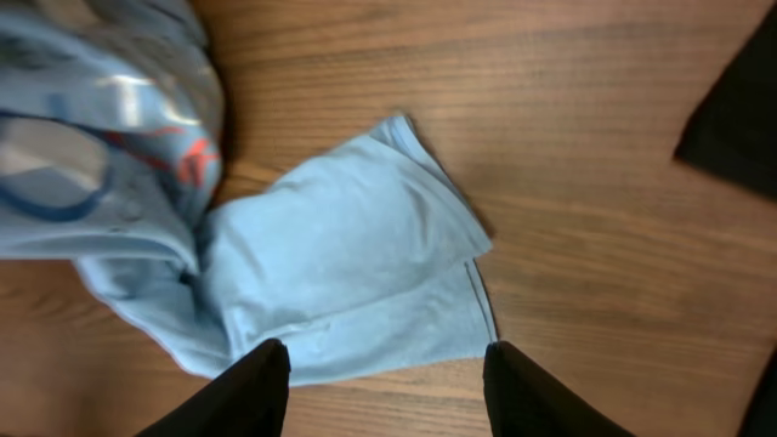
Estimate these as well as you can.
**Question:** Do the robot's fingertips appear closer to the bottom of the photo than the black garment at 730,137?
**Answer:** yes

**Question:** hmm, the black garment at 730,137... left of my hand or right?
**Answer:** right

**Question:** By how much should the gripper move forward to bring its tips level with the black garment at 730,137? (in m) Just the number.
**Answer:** 0.167

